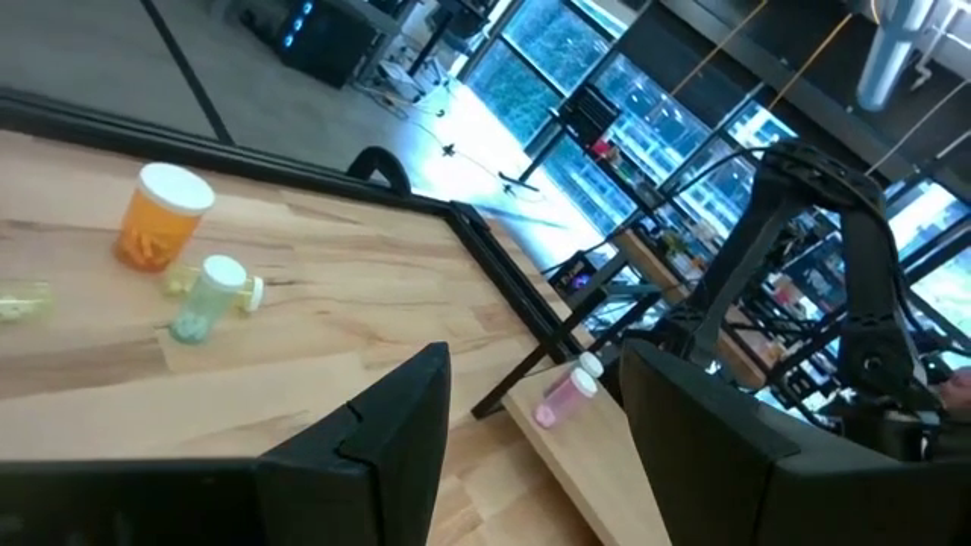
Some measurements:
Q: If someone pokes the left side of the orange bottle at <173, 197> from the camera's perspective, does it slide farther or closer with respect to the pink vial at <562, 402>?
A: closer
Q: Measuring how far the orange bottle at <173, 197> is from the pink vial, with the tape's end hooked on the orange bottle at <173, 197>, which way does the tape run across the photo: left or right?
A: right
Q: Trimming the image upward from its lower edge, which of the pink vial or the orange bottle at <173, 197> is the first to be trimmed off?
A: the pink vial
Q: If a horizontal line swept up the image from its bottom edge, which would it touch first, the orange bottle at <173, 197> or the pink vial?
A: the pink vial
